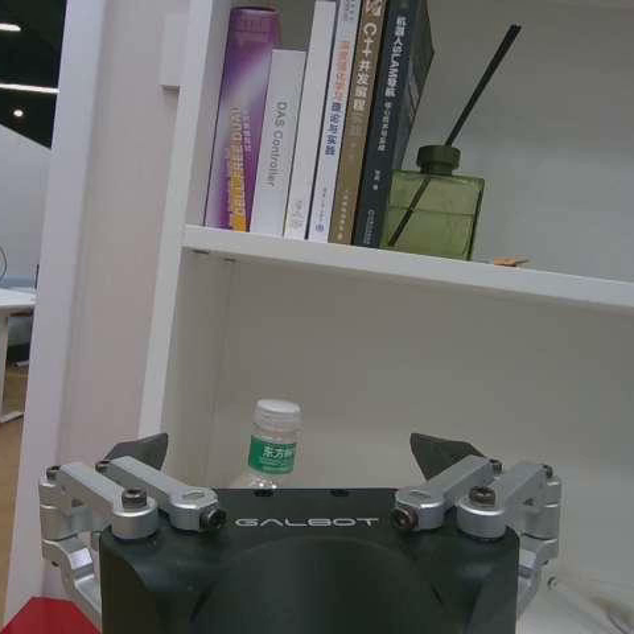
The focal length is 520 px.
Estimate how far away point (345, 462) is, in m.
0.655
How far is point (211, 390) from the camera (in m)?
0.641
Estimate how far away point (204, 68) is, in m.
0.407
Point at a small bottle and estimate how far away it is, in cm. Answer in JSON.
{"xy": [278, 419], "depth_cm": 44.1}
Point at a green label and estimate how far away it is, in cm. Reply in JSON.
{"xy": [268, 456], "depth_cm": 44.0}
